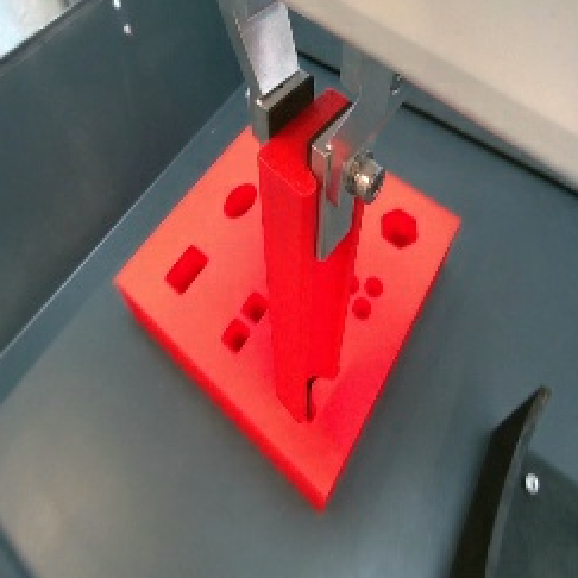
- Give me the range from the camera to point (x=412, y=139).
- Around 46.2 cm
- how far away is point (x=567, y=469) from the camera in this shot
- Around 29.9 cm
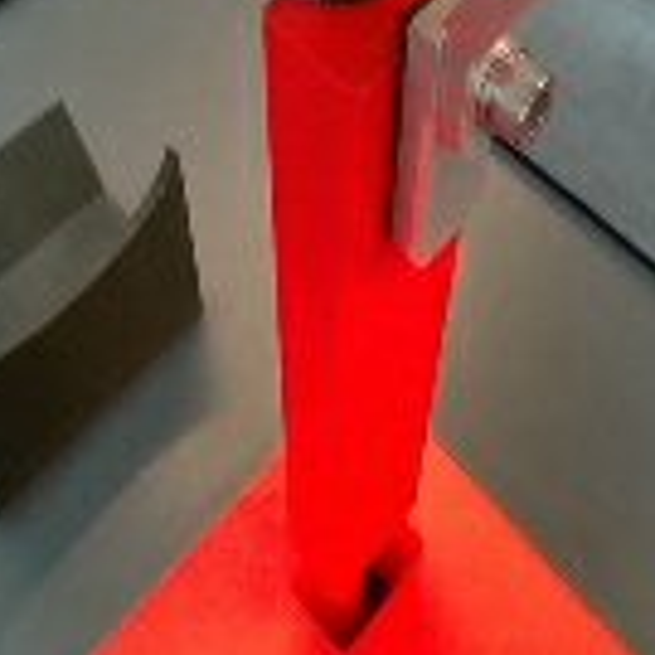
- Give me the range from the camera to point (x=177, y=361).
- Around 35.4 cm
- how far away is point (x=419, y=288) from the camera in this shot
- Around 17.0 cm
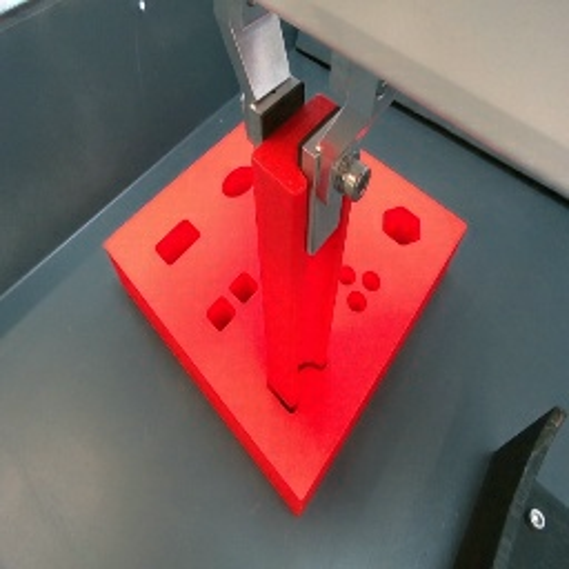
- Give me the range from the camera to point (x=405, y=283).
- Around 27.6 cm
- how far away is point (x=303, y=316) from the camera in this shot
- Around 18.2 cm
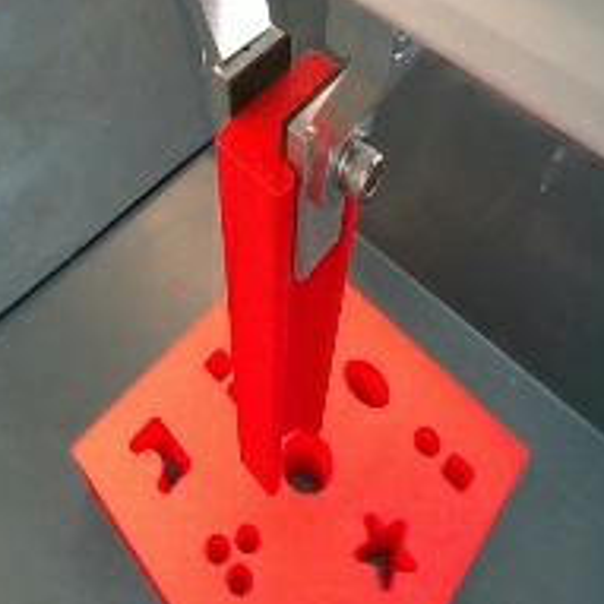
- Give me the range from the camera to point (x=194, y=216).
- Around 51.0 cm
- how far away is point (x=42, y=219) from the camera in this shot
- Around 44.8 cm
